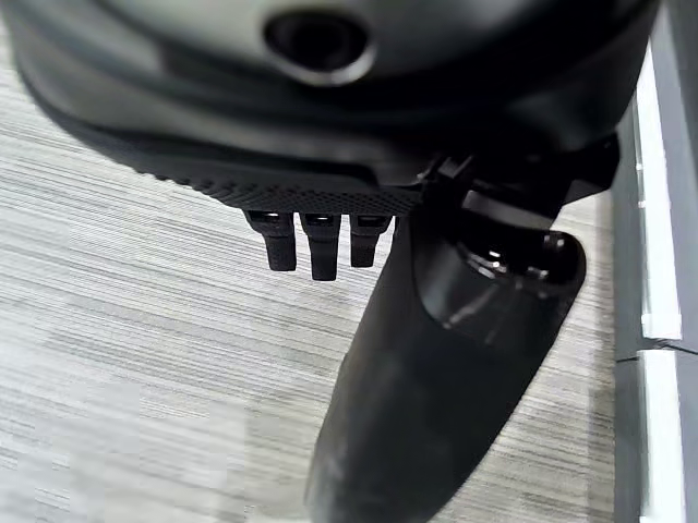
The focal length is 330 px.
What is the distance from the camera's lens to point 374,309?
70mm

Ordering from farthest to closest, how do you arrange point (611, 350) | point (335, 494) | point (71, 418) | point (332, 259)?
1. point (611, 350)
2. point (71, 418)
3. point (332, 259)
4. point (335, 494)

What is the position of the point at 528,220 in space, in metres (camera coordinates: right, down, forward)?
(0.032, -0.010, 0.064)

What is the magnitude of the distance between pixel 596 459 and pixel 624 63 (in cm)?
69.2

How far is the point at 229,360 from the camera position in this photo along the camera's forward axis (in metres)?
0.554

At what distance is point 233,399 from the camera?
53.5 centimetres

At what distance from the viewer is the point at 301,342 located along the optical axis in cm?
57.3

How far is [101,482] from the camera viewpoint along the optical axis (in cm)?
48.2

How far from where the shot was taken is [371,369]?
65 millimetres

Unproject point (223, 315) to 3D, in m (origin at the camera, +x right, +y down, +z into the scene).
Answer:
(-0.246, 0.073, 0.577)

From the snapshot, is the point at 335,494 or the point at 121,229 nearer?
the point at 335,494

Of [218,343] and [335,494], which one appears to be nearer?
[335,494]

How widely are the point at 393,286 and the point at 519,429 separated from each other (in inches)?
23.78

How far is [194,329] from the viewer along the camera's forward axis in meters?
0.566

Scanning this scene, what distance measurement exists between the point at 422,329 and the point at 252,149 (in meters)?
0.043

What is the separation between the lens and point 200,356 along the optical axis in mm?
552

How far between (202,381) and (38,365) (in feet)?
0.834

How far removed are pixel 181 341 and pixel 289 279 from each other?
8.06 inches

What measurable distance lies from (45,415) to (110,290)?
0.207m

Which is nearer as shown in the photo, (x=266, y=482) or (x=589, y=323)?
(x=266, y=482)

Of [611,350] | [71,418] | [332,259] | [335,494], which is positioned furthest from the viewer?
[611,350]

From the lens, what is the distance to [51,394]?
1.669 ft

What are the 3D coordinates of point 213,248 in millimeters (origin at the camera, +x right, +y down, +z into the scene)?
(-279, -46, 612)
